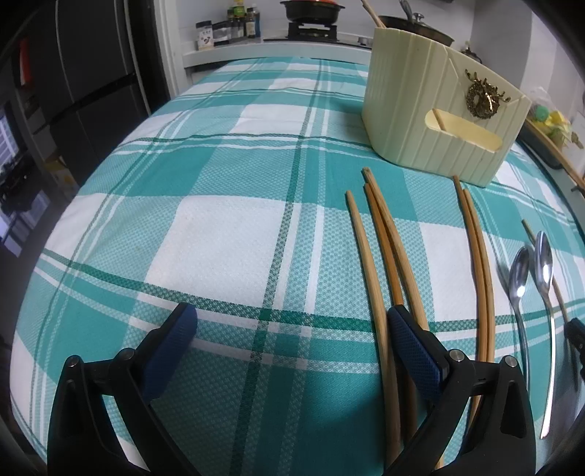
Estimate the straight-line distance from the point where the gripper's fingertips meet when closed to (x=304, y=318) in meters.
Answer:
0.022

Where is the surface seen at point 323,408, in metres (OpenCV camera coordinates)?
(0.015, 0.076, 0.083)

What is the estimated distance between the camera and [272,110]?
0.821ft

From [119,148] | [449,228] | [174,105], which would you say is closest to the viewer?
[449,228]

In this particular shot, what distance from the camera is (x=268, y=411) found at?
82mm

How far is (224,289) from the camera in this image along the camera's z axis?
0.118 meters

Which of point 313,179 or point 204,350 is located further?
point 313,179

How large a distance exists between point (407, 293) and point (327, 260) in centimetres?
5.2

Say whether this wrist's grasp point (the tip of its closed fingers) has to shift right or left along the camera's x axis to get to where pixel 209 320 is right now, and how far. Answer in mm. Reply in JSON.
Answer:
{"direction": "left", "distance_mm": 42}

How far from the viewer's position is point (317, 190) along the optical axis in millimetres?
163

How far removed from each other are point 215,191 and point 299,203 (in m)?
0.065

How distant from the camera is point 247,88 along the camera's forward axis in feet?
1.043

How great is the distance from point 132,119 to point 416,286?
95.7 cm

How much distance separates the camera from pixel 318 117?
0.239m

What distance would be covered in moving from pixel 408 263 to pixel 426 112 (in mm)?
126

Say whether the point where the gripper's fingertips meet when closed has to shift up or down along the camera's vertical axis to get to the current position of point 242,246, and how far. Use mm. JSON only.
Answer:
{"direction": "up", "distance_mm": 33}

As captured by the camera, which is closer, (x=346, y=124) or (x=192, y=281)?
(x=192, y=281)

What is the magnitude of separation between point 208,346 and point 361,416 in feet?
0.272

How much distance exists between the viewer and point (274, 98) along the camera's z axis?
0.279 m

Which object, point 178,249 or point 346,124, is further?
point 346,124

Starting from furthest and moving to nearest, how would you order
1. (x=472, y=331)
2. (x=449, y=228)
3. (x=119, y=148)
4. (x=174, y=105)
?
(x=174, y=105)
(x=119, y=148)
(x=449, y=228)
(x=472, y=331)

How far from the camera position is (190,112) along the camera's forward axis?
259 millimetres

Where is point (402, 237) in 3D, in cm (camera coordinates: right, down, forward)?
(7.6, -0.3, 14.0)

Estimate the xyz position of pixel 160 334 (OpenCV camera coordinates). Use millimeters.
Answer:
(-53, 37, 76)

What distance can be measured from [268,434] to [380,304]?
0.284ft

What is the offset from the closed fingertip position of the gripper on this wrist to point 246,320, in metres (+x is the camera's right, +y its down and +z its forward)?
(-0.022, 0.005, -0.022)

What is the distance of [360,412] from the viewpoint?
3.17 inches
